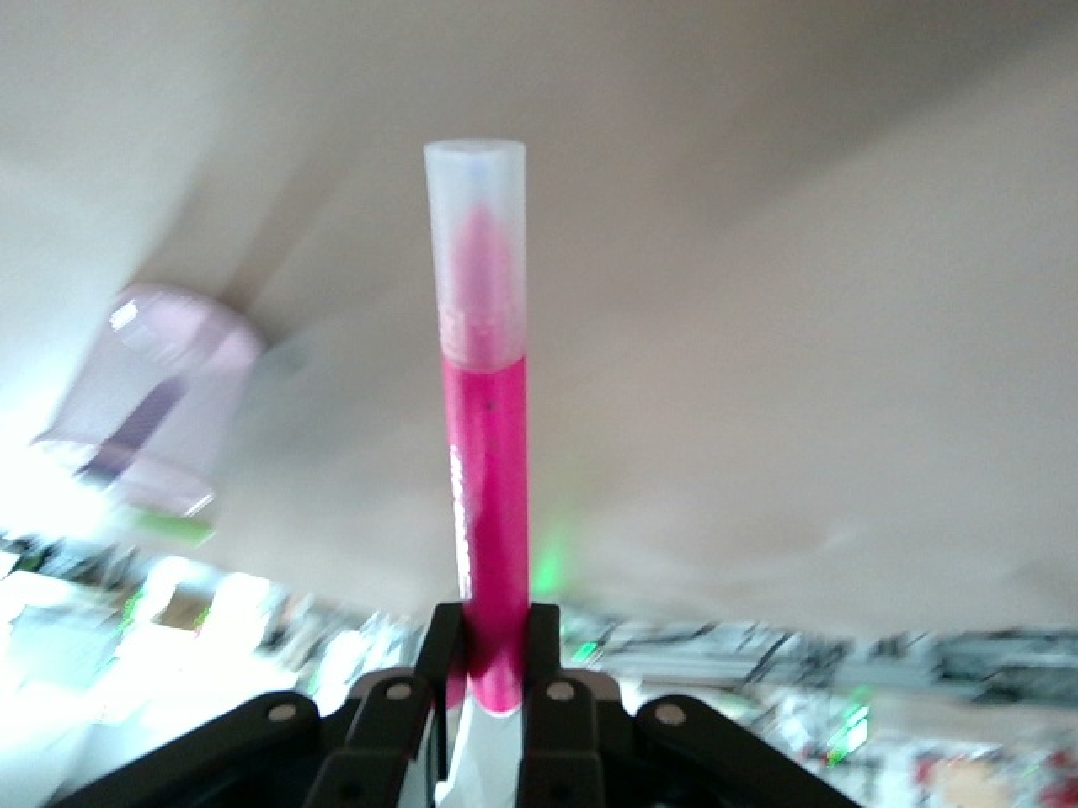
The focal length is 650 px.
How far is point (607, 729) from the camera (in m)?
0.113
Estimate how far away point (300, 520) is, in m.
0.758
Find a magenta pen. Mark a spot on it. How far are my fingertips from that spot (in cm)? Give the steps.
Where the fingertips would meet: pixel (500, 643), depth ≈ 16.4 cm
Magenta pen: pixel (474, 175), depth ≈ 10.0 cm
Ahead = object depth - fingertip depth = 10.0 - 16.4 = -6.4 cm
Right of the fingertips ≈ 0.0 cm
Down from the fingertips ≈ -9.5 cm
Straight-line distance = sqrt(ahead^2 + right^2 + down^2) = sqrt((-6.4)^2 + 0.0^2 + (-9.5)^2) = 11.5 cm
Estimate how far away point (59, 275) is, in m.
0.354
